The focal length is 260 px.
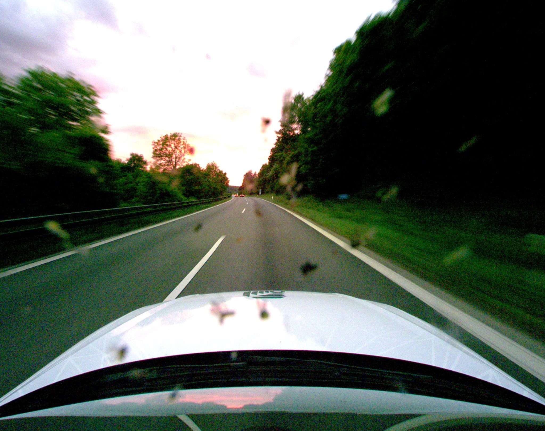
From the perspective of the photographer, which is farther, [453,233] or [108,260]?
[453,233]

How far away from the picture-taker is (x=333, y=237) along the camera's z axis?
896 cm

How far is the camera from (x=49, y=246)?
709 cm

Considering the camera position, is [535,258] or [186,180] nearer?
[535,258]

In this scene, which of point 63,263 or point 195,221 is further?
point 195,221

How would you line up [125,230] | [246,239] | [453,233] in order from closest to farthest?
1. [453,233]
2. [246,239]
3. [125,230]

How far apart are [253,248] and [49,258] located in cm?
506

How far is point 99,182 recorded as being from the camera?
17.2m

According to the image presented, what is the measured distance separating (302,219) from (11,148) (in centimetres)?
1431

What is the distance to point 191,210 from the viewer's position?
75.2 feet

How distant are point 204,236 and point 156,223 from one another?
5.80m

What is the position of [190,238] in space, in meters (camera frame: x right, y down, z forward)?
(-2.84, 0.76, 8.83)

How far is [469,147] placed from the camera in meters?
12.1

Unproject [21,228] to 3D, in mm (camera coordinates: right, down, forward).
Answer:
(-7193, 372, 7125)

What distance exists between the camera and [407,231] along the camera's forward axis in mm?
8543

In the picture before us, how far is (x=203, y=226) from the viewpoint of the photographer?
12.0m

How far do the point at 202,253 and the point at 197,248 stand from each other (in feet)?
2.34

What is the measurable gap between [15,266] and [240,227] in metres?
7.41

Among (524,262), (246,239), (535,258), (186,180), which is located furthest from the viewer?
(186,180)

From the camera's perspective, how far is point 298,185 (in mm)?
37645

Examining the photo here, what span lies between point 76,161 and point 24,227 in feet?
21.9

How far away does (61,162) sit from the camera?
38.9 ft

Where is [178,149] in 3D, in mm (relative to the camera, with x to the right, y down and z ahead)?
(-24441, -16839, 64221)
